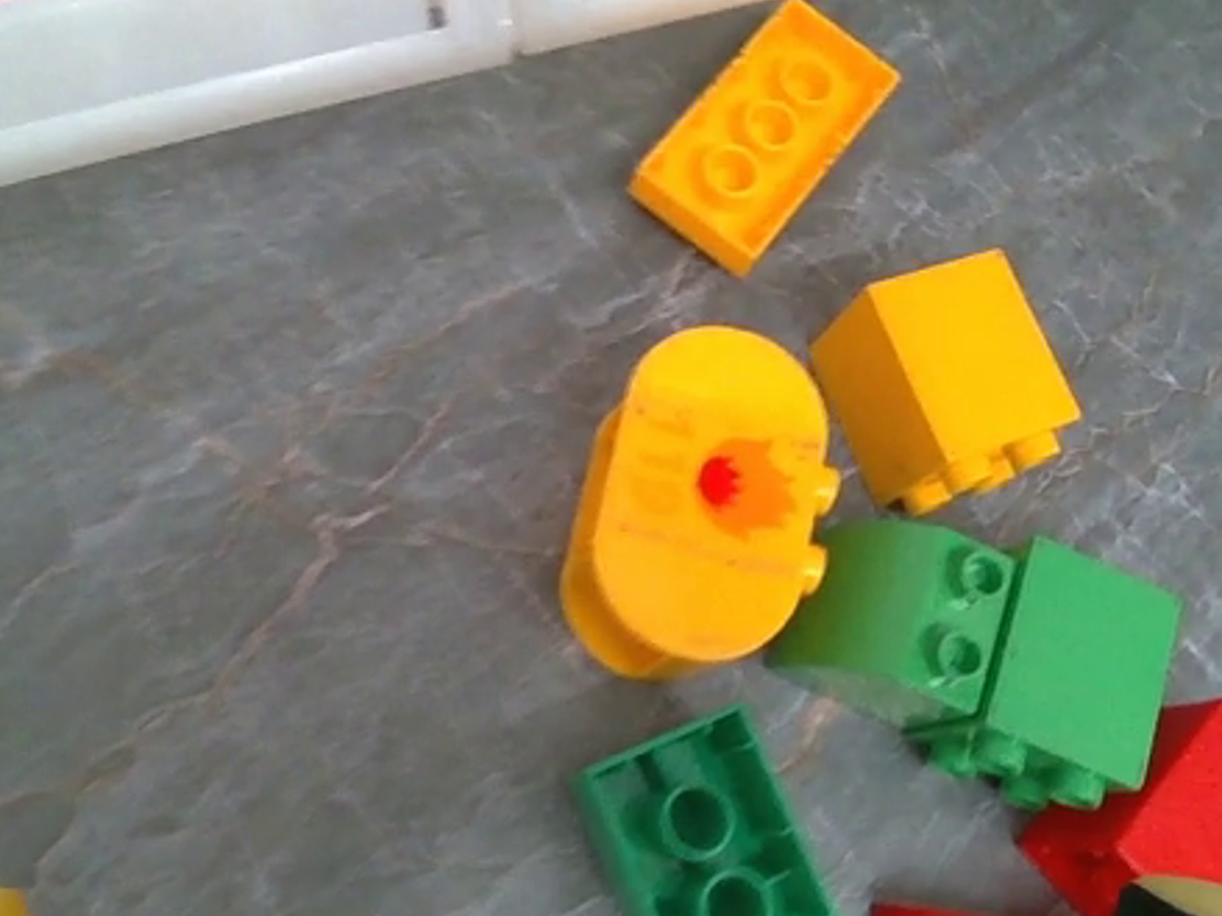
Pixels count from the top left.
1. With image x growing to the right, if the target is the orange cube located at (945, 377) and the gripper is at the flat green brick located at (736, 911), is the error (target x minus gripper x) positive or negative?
positive
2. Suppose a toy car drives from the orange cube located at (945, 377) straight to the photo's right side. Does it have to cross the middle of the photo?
no
